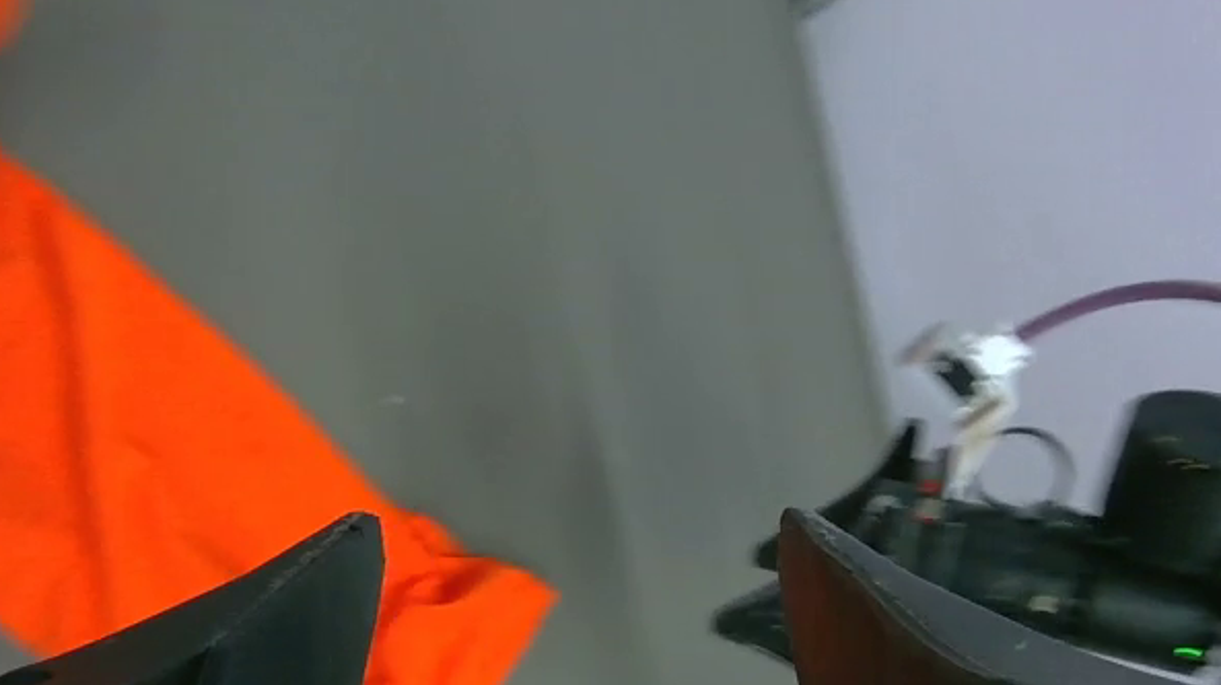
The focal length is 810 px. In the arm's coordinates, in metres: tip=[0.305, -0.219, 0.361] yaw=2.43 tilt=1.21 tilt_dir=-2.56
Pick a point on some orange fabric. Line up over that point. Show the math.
Orange fabric: at (106, 465)
Where the gripper would land: (208, 597)
Offset right in the image ≈ -0.056 m
Offset up in the image ≈ 0.061 m
Image right, in the arm's axes = (cos(yaw), sin(yaw)) = (cos(2.43), sin(2.43)) = (-0.757, 0.653)
Image up, in the arm's axes = (-sin(yaw), cos(yaw)) = (-0.653, -0.757)
Move = offset right × image right + offset up × image up = -0.056 × (-0.757, 0.653) + 0.061 × (-0.653, -0.757) = (0.003, -0.083) m
Target = tip + move = (0.305, -0.219) + (0.003, -0.083) = (0.308, -0.302) m
Length of the move = √(0.003² + (-0.083)²) = 0.083 m
Lined up before the move (within 0.02 m)? 0.083 ≥ 0.02, so no
